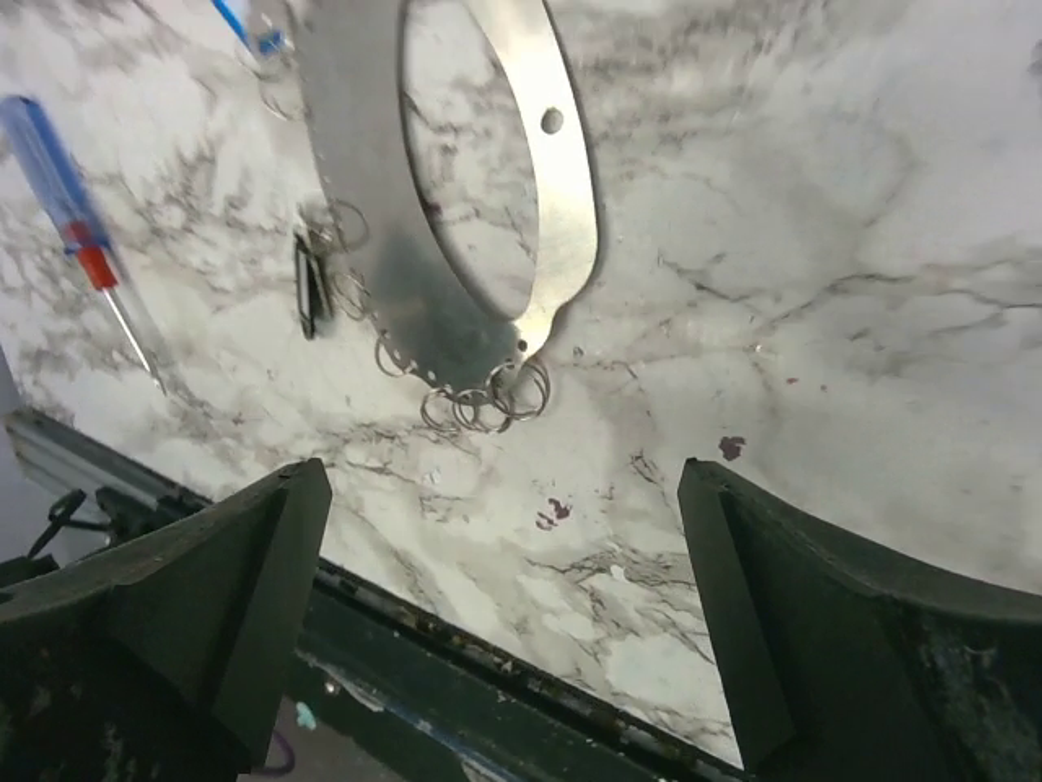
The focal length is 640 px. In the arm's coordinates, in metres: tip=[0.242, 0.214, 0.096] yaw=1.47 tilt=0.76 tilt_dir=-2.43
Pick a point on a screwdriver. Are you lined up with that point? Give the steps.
Screwdriver: at (41, 155)
Going straight down, the gripper lands at: (651, 377)
Error right in the picture ≈ -0.383 m
Error up in the picture ≈ 0.074 m
Picture right, in the arm's axes = (cos(yaw), sin(yaw)) = (cos(1.47), sin(1.47)) = (0.101, 0.995)
Picture up, in the arm's axes = (-sin(yaw), cos(yaw)) = (-0.995, 0.101)
Move = error right × picture right + error up × picture up = -0.383 × (0.101, 0.995) + 0.074 × (-0.995, 0.101) = (-0.112, -0.374) m
New position = tip + move = (0.242, 0.214) + (-0.112, -0.374) = (0.130, -0.160) m
Length of the move = √((-0.112)² + (-0.374)²) = 0.390 m
Lined up (within 0.02 m)? 0.390 ≥ 0.02, so no
